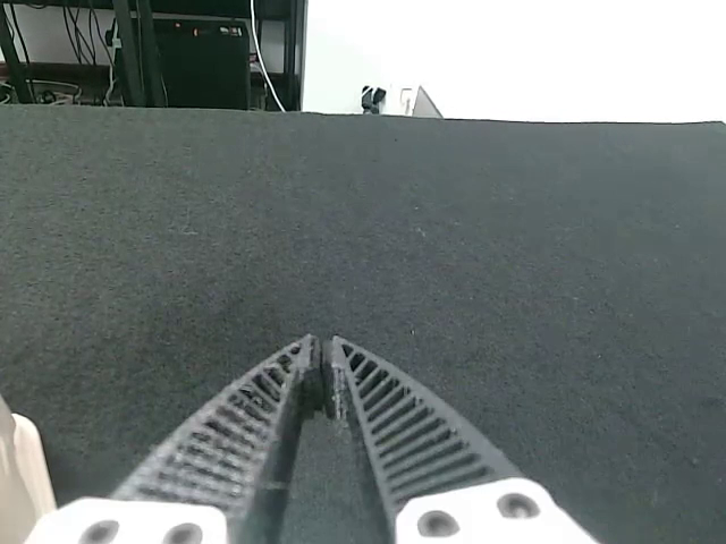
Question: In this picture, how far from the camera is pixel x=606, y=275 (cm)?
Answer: Looks like 37.0 cm.

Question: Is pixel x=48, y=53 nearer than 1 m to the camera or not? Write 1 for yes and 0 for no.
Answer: 0

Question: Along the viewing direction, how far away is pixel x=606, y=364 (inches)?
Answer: Pixel x=606, y=364 sits about 12.2 in away.

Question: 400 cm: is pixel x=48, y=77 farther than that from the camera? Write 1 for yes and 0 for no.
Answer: 0

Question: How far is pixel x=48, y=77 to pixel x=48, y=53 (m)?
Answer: ~0.076 m

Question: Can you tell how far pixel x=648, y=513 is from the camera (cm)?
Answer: Around 24.4 cm.

